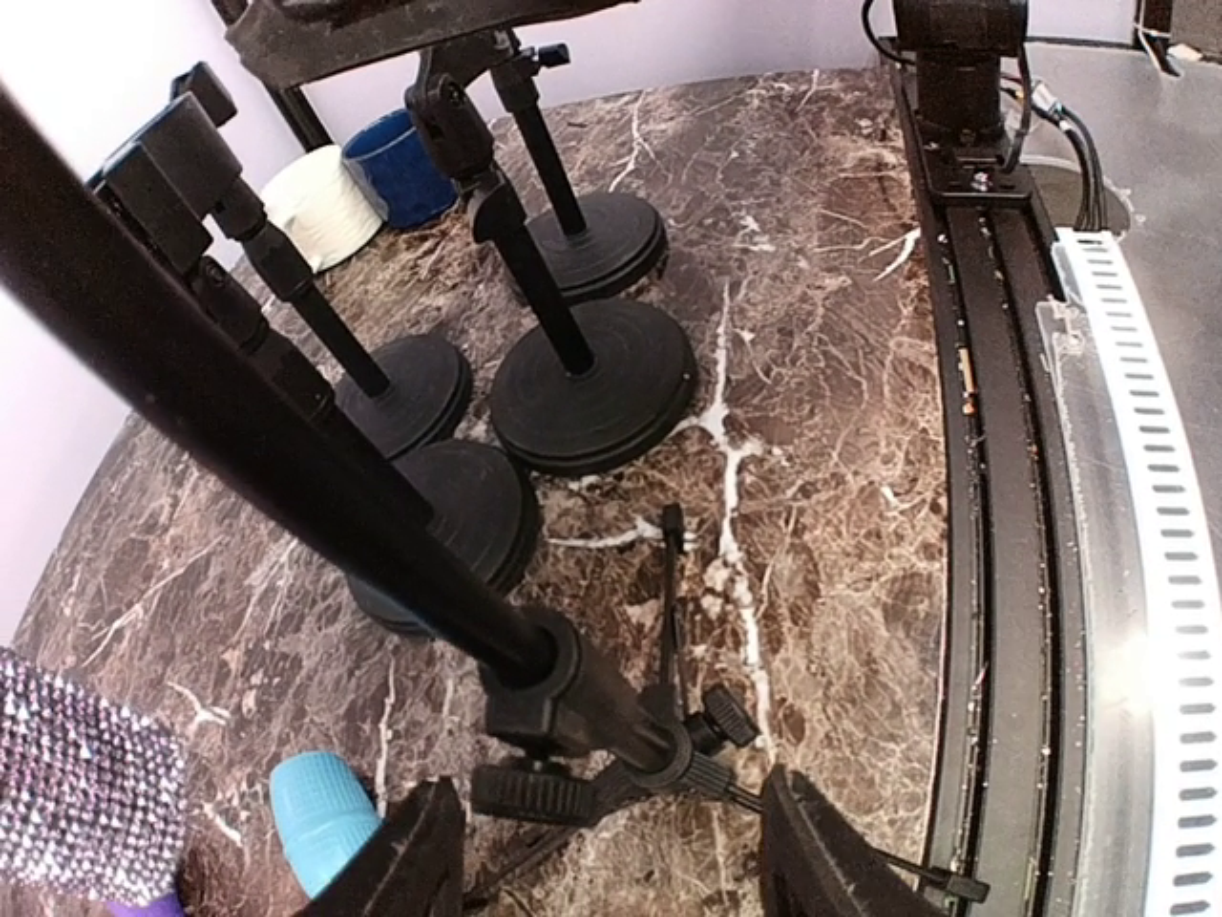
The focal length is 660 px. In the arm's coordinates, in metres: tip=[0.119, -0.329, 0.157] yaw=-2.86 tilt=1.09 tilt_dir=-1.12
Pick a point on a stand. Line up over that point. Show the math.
Stand: at (592, 390)
Spot straight below the gripper: (732, 848)
Gap right in the image ≈ -0.045 m
Gap up in the image ≈ 0.215 m
Image right, in the arm's axes = (cos(yaw), sin(yaw)) = (cos(-2.86), sin(-2.86)) = (-0.961, -0.278)
Image up, in the arm's axes = (-sin(yaw), cos(yaw)) = (0.278, -0.961)
Move = gap right * image right + gap up * image up = -0.045 * (-0.961, -0.278) + 0.215 * (0.278, -0.961) = (0.103, -0.194) m
Target = tip + move = (0.119, -0.329) + (0.103, -0.194) = (0.222, -0.523) m
Length of the move = sqrt(0.103^2 + (-0.194)^2) = 0.220 m
Lined up already (within 0.02 m)? 0.220 >= 0.02, so no
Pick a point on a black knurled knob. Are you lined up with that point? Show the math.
Black knurled knob: at (728, 715)
Spot straight below the gripper: (732, 848)
Gap right in the image ≈ 0.008 m
Gap up in the image ≈ 0.039 m
Image right, in the arm's axes = (cos(yaw), sin(yaw)) = (cos(-2.86), sin(-2.86)) = (-0.961, -0.278)
Image up, in the arm's axes = (-sin(yaw), cos(yaw)) = (0.278, -0.961)
Move = gap right * image right + gap up * image up = 0.008 * (-0.961, -0.278) + 0.039 * (0.278, -0.961) = (0.003, -0.040) m
Target = tip + move = (0.119, -0.329) + (0.003, -0.040) = (0.122, -0.369) m
Length of the move = sqrt(0.003^2 + (-0.040)^2) = 0.040 m
Lined up (within 0.02 m)? 0.040 >= 0.02, so no
